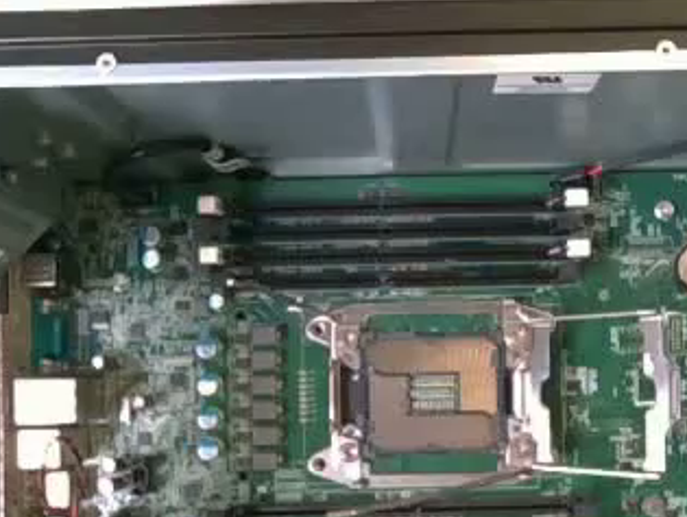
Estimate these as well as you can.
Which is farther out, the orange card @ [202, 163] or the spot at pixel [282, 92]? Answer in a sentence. This image doesn't seem to have an orange card in it.
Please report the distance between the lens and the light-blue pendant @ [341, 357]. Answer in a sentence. I can't find the light-blue pendant in this picture.
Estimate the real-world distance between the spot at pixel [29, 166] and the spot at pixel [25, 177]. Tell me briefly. Approximately 0.005 m.
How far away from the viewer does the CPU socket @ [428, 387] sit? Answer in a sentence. I'd estimate 0.353 m.
